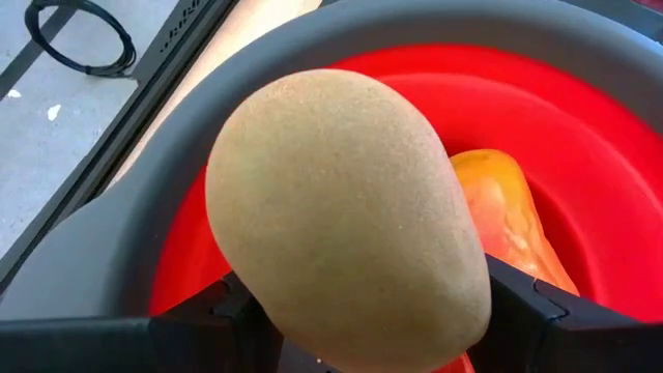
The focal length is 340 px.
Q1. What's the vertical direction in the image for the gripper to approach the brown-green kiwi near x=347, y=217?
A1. up

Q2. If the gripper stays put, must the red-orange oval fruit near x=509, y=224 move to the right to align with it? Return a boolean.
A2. false

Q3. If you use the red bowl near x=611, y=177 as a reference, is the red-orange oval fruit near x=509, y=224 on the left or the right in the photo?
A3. left

